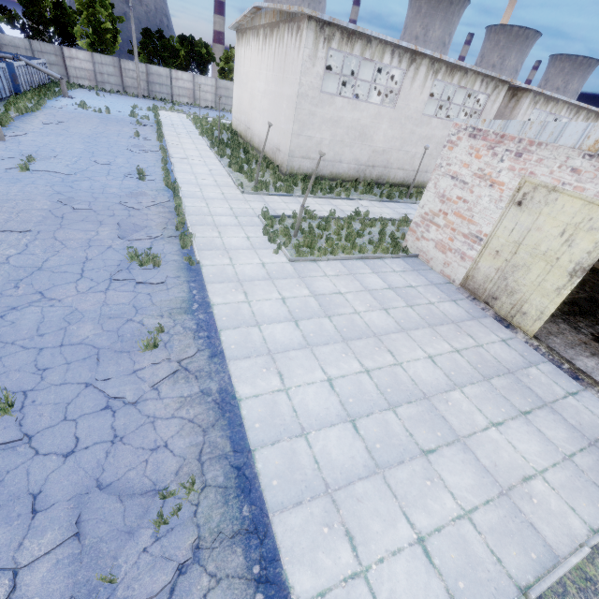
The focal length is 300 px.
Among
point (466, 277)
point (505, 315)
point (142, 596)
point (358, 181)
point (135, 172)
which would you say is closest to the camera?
point (142, 596)

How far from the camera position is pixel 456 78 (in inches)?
792

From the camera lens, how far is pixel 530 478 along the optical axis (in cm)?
550

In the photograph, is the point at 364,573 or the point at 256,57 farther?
the point at 256,57

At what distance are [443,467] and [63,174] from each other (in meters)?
17.4

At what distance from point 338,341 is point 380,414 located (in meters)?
2.11

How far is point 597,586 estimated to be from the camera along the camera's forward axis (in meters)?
4.33

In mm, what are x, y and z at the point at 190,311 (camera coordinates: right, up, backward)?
(-2735, -293, -7512)

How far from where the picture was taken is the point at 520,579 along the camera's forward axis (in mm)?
4223

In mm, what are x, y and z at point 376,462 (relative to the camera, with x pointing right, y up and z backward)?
(1345, -2846, -5219)

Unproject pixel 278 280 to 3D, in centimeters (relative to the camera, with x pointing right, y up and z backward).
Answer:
(-66, 60, -941)

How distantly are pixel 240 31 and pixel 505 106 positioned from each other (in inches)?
917

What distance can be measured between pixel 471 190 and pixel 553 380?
21.5ft

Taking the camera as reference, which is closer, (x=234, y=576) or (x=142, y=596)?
(x=142, y=596)

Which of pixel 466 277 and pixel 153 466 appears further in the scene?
pixel 466 277

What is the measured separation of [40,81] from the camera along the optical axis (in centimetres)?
3083

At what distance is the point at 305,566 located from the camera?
391cm

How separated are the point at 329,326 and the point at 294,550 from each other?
4890 mm

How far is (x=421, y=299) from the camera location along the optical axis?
10047mm

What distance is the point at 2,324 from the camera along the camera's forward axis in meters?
6.15

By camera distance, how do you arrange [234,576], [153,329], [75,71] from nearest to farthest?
[234,576]
[153,329]
[75,71]

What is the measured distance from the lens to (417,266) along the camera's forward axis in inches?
480

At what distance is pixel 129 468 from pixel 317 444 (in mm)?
2973
